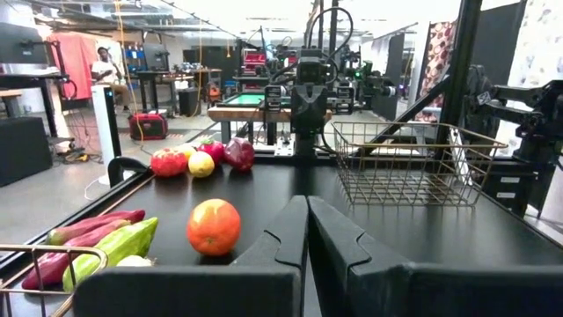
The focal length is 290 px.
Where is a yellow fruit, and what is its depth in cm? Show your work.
Pixel: (200, 163)
Endpoints: (188, 164), (214, 164)
Span in the image = 214 - 188 = 26 px
Physical span ≈ 5.7 cm
Depth = focal length × physical span / span in the image = 290 × 5.7 / 26 = 63.6 cm
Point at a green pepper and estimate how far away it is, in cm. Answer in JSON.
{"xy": [126, 242], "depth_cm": 34.2}
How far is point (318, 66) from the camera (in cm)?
57.9
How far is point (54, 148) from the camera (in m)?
3.46
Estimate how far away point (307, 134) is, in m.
0.75
